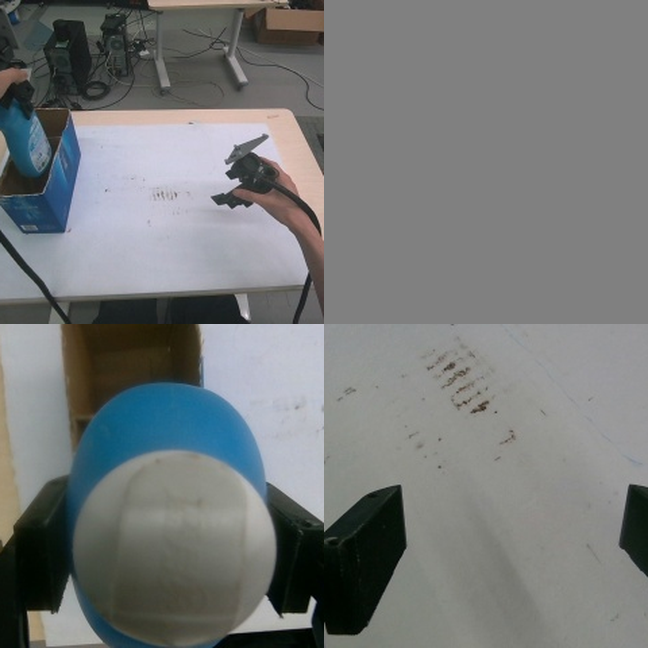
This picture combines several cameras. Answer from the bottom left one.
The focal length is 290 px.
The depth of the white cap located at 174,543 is 0.06 m.
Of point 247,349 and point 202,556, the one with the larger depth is point 247,349.
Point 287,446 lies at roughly 0.39 m from the camera.
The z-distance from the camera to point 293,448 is 0.39 m.
